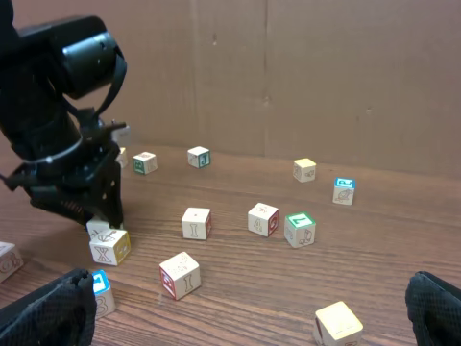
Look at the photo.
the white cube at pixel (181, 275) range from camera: 30.7 cm
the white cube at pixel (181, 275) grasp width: 4.1 cm
